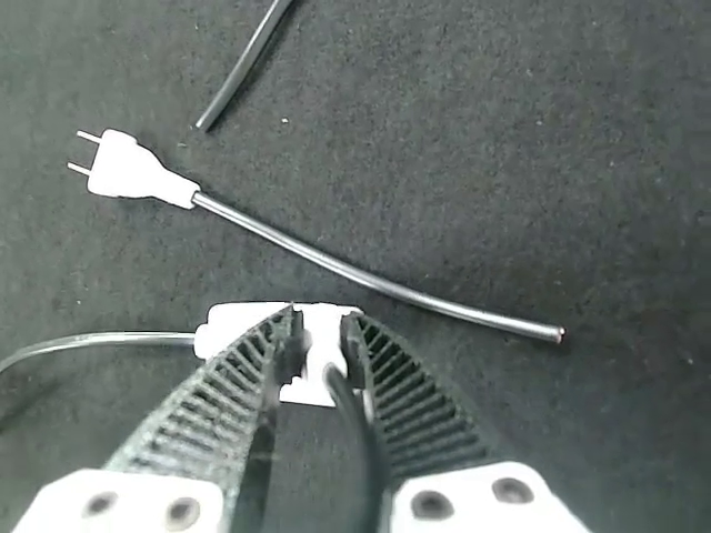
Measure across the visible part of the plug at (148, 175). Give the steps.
Actual size ≈ 3.9 cm
Edges: (95, 159), (198, 190)
Size in the image = √((198 - 95)² + (190 - 159)²) = 108 px
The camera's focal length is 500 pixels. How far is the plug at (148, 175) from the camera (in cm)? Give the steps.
Distance = focal length × actual size / size in the image = 500 × 3.9 / 108 = 18.1 cm
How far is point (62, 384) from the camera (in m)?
0.202
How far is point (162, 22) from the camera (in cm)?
18.6
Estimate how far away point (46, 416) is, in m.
0.205
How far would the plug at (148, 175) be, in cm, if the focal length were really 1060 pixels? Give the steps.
Distance = focal length × actual size / size in the image = 1060 × 3.9 / 108 = 38.3 cm
